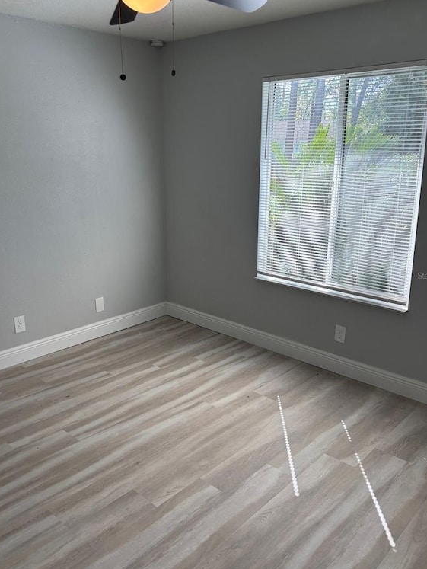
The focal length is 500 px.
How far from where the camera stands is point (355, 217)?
3.28 metres

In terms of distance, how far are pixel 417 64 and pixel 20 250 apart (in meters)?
2.86

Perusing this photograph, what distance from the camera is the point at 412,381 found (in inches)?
126

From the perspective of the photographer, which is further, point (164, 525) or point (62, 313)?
point (62, 313)

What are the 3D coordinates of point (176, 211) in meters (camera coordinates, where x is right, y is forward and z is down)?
(-0.34, 4.49, -0.66)

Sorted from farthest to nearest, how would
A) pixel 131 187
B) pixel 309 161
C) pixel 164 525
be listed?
1. pixel 131 187
2. pixel 309 161
3. pixel 164 525

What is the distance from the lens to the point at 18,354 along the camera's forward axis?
3714 millimetres

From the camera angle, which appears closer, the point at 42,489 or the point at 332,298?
the point at 42,489

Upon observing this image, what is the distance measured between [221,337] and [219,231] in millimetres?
907

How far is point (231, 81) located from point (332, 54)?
0.88m

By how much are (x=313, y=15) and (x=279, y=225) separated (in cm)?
142

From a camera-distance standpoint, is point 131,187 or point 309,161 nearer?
point 309,161

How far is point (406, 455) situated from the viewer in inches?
105

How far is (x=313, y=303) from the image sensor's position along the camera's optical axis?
3.63m

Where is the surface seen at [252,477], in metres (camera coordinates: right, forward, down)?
(0.19, 2.48, 0.96)

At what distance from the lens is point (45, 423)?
116 inches

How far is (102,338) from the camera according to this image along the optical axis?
423 cm

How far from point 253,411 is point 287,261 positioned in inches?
47.4

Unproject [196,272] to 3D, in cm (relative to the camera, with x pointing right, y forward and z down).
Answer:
(-15, 446, -11)

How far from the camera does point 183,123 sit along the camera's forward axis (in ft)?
13.9

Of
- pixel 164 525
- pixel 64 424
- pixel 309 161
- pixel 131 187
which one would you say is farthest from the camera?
pixel 131 187

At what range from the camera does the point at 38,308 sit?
3.80 m

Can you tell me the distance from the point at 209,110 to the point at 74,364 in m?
2.27
